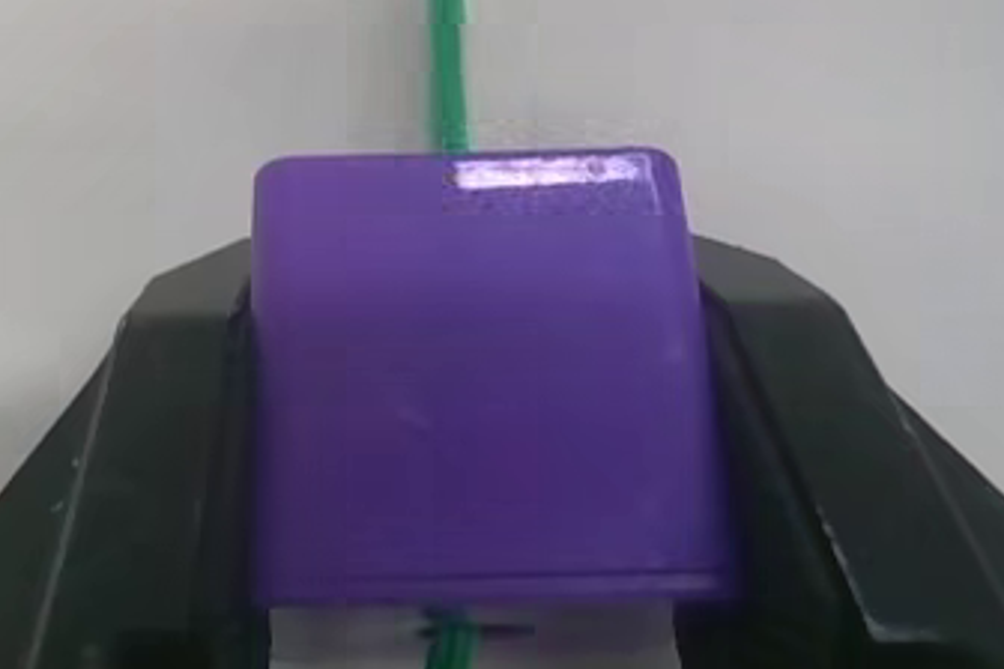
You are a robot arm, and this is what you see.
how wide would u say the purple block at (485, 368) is I'd estimate 2.8 cm.
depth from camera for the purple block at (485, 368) I'd estimate 7.2 cm.
